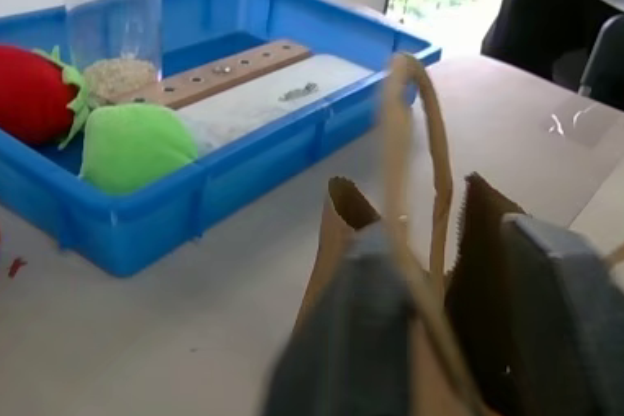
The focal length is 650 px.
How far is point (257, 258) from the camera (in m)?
0.383
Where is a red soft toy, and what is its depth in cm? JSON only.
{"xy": [12, 87], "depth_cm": 38.9}
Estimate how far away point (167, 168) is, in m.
0.366
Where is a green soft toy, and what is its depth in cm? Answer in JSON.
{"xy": [136, 144], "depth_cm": 36.5}
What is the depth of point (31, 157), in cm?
32.3
